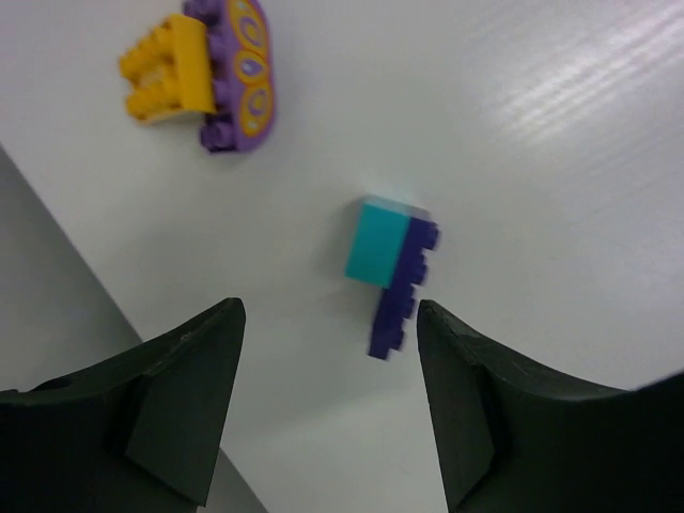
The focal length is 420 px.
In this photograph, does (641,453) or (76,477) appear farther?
(76,477)

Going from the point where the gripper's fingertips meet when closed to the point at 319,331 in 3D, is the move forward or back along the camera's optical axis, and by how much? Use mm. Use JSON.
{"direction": "forward", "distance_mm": 66}

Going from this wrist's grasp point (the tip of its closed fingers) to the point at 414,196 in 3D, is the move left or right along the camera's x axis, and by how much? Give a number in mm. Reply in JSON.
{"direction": "right", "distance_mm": 37}

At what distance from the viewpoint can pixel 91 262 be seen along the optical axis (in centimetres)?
22.3

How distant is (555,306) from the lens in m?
0.20

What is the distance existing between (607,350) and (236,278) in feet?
0.60

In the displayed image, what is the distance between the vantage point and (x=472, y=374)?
3.29 inches

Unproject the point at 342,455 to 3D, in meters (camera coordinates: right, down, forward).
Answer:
(-0.001, 0.109, 0.235)

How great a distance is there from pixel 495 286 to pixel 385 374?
2.81 inches

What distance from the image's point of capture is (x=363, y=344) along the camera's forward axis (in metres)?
0.21

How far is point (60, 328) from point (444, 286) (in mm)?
226

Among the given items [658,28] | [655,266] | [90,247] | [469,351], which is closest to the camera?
[469,351]

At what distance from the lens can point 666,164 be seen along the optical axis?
0.17m

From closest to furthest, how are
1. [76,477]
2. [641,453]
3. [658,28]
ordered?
[641,453] → [76,477] → [658,28]

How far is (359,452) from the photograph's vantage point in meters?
0.23

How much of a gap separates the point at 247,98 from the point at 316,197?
5.4 centimetres

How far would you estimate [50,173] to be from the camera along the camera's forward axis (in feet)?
0.70

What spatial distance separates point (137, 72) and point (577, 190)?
0.19 m

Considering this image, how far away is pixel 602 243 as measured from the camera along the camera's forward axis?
0.18 meters

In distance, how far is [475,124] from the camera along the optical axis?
0.18 meters

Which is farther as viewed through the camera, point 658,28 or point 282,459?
point 282,459

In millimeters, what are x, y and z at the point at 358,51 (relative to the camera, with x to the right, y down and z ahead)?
(6, -90, 177)

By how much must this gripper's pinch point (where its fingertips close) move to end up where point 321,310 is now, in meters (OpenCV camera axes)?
(-0.006, 0.008, 0.062)

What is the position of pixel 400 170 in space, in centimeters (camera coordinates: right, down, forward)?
(2.5, -4.1, 18.8)

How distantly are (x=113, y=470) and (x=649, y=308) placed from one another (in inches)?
8.46

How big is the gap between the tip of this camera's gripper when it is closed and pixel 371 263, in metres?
0.04

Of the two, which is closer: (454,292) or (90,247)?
(454,292)
